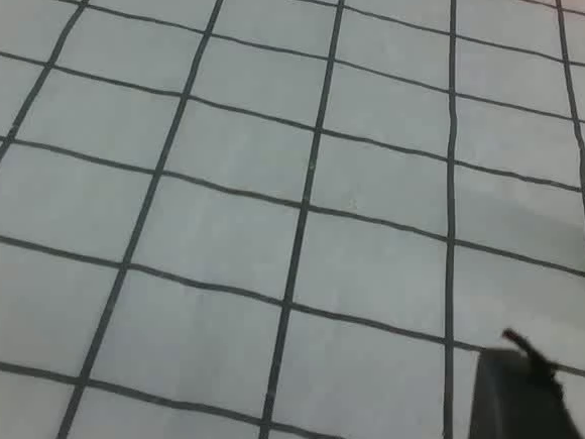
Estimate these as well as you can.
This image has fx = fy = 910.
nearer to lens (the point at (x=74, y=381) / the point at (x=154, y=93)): the point at (x=74, y=381)
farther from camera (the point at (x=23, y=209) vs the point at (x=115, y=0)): the point at (x=115, y=0)
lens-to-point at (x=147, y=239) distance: 26.9 centimetres
